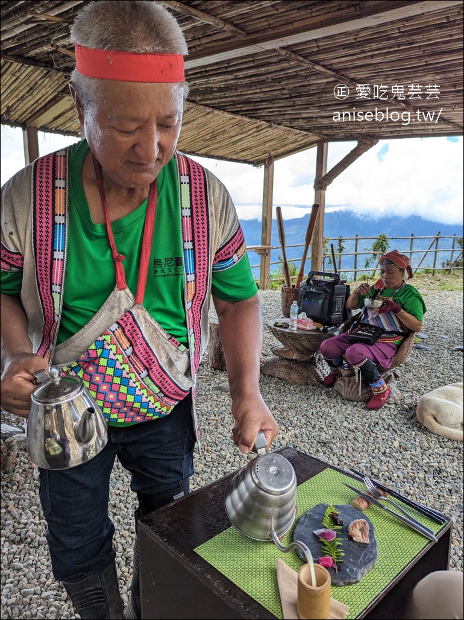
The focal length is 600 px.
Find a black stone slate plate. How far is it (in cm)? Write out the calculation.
Location: (350, 548)
Edges: (304, 513), (369, 570)
Size in pixels = √((369 - 304)² + (570 - 513)²) = 86 px
Actual size ≈ 14.8 cm
Distance from the camera = focal length × actual size / size in pixels = 600 × 14.8 / 86 = 103.3 cm
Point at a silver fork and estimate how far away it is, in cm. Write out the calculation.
Location: (381, 496)
Edges: (362, 480), (433, 533)
Size in pixels = √((433 - 362)² + (533 - 480)²) = 89 px
Actual size ≈ 17.7 cm
Distance from the camera = focal length × actual size / size in pixels = 600 × 17.7 / 89 = 119.3 cm
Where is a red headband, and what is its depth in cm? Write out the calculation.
Location: (130, 65)
Edges: (75, 61), (183, 70)
Size in pixels = √((183 - 75)² + (70 - 61)²) = 108 px
Actual size ≈ 15.7 cm
Distance from the camera = focal length × actual size / size in pixels = 600 × 15.7 / 108 = 87.2 cm
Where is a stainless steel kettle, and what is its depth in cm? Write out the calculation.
Location: (265, 499)
Edges: (258, 433), (313, 583)
Size in pixels = √((313 - 258)² + (583 - 433)²) = 160 px
Actual size ≈ 25.5 cm
Distance from the camera = focal length × actual size / size in pixels = 600 × 25.5 / 160 = 95.6 cm
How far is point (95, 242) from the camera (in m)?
1.036
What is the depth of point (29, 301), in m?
1.063
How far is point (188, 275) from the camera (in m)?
1.078
